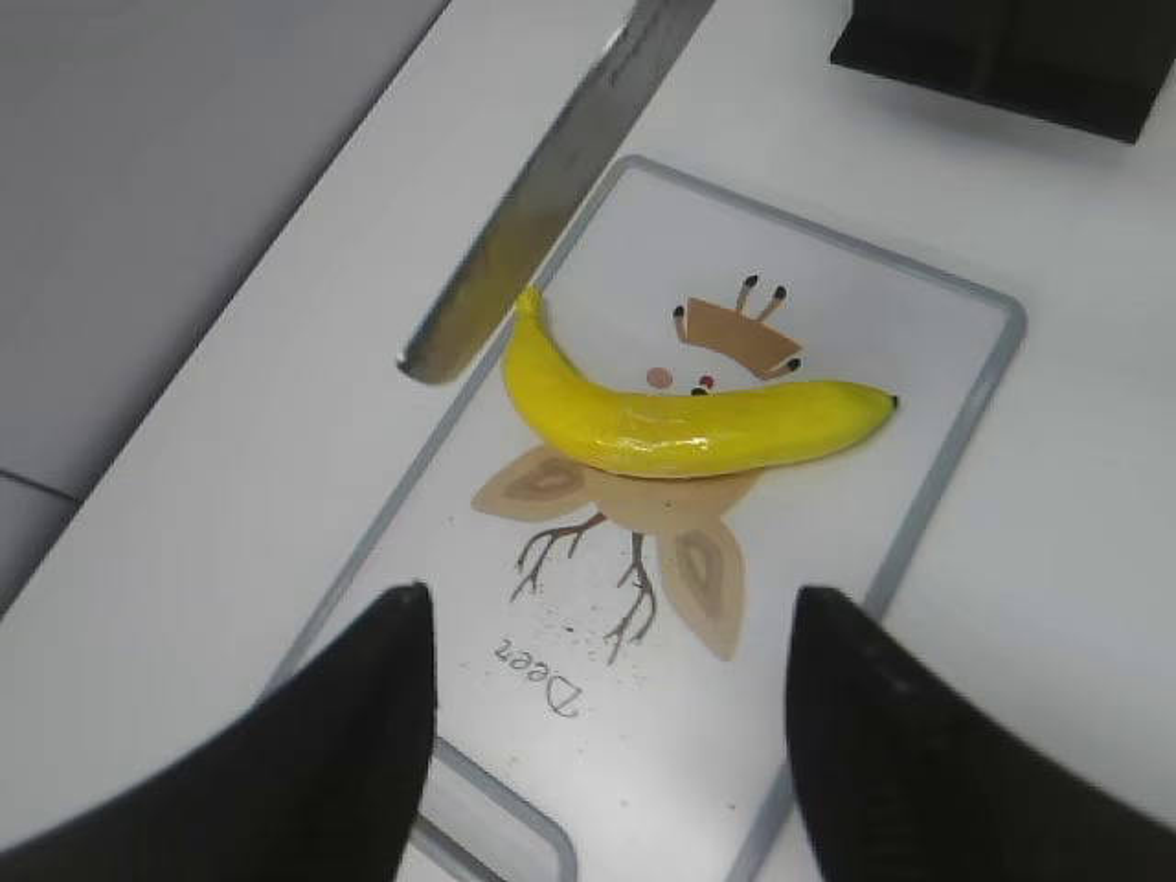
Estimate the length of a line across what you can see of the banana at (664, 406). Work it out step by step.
Real size ≈ 15.5 cm
Endpoints: (505, 360), (827, 455)
Size in the image = √((827 - 505)² + (455 - 360)²) = 336 px
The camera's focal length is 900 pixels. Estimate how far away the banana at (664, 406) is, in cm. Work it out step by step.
Distance = focal length · real size / size in the image = 900 · 15.5 / 336 = 41.5 cm
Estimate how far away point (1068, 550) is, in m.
0.375
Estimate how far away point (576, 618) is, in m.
0.405
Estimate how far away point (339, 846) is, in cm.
8.3
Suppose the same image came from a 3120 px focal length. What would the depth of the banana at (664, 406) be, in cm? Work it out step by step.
Distance = focal length · real size / size in the image = 3120 · 15.5 / 336 = 143.9 cm
